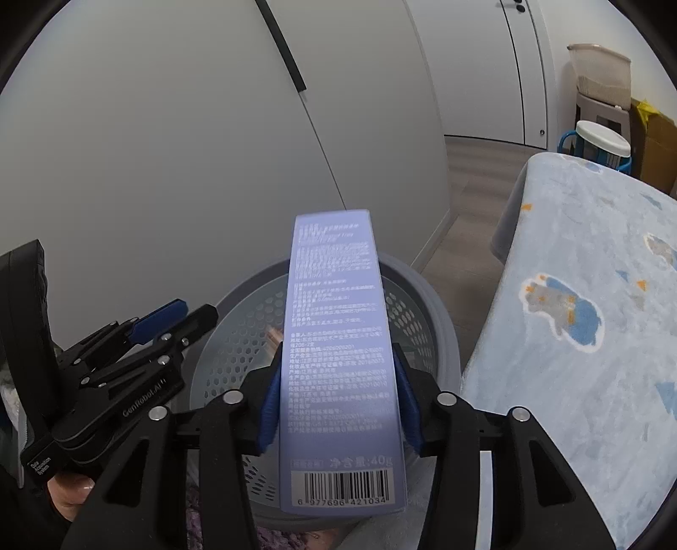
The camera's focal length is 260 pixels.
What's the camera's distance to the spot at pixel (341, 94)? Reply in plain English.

Roughly 38.6 centimetres.

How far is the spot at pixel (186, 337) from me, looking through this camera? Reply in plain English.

That's 14.0 centimetres.

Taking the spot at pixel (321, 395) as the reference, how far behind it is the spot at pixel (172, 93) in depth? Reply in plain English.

11.7 centimetres behind.

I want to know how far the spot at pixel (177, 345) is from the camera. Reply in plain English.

It's roughly 12.8 centimetres from the lens.

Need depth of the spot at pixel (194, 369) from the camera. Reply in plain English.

That's 24.0 centimetres.

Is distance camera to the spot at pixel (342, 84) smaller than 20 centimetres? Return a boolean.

False

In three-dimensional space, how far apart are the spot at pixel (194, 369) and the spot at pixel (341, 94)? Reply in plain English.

About 49.2 centimetres apart.

